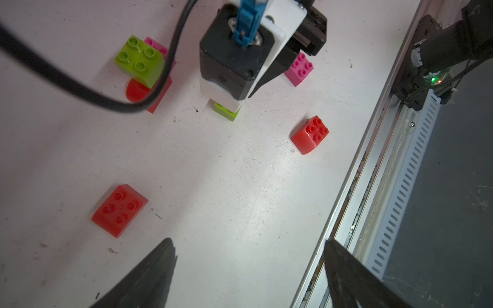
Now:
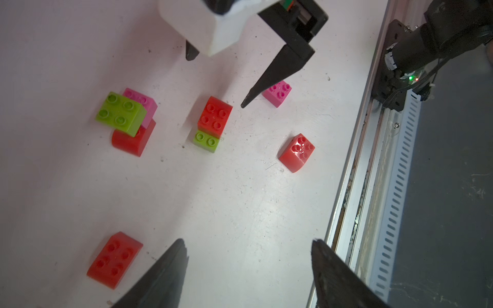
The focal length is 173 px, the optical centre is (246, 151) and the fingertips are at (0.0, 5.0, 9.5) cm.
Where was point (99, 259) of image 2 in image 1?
[105, 205]
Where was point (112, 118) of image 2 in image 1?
[131, 63]
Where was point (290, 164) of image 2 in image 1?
[301, 145]
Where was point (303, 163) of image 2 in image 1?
[315, 146]
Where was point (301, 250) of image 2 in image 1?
[301, 231]
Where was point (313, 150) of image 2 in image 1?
[327, 134]
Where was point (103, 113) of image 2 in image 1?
[122, 56]
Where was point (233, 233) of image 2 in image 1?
[237, 204]
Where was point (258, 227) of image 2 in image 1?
[263, 202]
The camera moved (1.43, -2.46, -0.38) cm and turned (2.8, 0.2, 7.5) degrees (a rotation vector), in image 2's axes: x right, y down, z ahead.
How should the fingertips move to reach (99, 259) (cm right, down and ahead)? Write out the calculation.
Same point in image 1: (105, 205)
Lens distortion: small, but non-square pixels can throw off triangulation
Estimated depth ≈ 17.8 cm
Right of the camera ≈ -15.3 cm
Down from the camera ≈ 10.4 cm
Offset = (right, down, depth) - fingertips = (-15.3, 10.4, 17.8) - (0.0, 5.0, 9.5) = (-15.3, 5.4, 8.3) cm
Is that point where the fingertips would close? no
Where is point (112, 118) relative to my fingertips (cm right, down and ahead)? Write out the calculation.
Same point in image 1: (131, 63)
Lens distortion: small, but non-square pixels can throw off triangulation
Estimated depth ≈ 17.0 cm
Right of the camera = (x - centre x) * depth / focal length = (112 - 246) * 17.0 / 173 = -13.2 cm
Down from the camera = (y - centre y) * depth / focal length = (118 - 151) * 17.0 / 173 = -3.2 cm
Offset = (right, down, depth) - fingertips = (-13.2, -3.2, 17.0) - (0.0, 5.0, 9.5) = (-13.2, -8.2, 7.5) cm
Is that point where the fingertips would close? no
